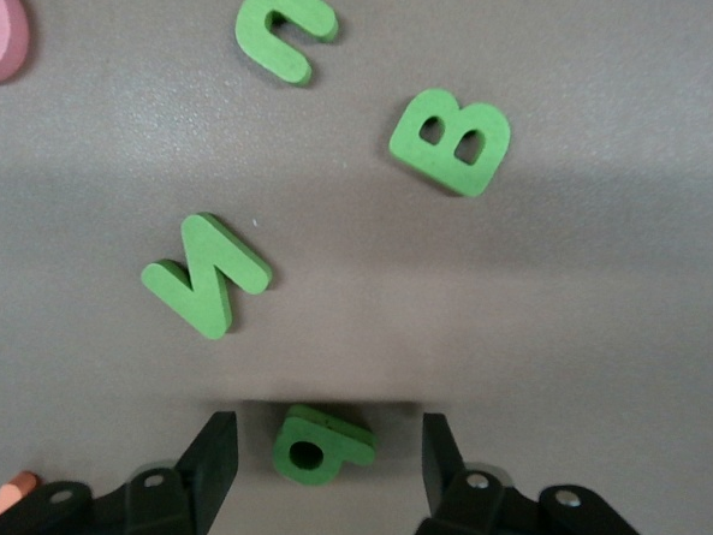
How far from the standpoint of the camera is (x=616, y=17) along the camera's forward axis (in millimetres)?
132

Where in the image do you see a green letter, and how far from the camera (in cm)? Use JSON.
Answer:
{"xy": [318, 443], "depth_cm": 15.4}

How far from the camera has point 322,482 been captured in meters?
0.158

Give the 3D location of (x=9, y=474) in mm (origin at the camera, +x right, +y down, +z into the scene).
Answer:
(-129, 77, 171)

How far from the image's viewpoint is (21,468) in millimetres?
170

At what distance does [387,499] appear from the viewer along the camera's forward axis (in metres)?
0.167

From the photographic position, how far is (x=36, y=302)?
15.7 centimetres

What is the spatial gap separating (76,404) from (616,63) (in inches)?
8.18

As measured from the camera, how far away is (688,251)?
0.145m

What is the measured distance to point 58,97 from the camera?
14.2cm

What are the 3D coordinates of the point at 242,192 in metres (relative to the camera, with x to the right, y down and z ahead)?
(-0.036, -0.023, 0.146)

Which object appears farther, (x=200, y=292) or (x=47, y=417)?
(x=47, y=417)

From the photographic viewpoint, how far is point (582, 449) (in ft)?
0.525

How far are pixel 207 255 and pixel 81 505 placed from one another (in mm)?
71

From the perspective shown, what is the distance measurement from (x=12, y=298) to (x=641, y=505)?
231mm

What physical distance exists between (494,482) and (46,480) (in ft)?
0.534
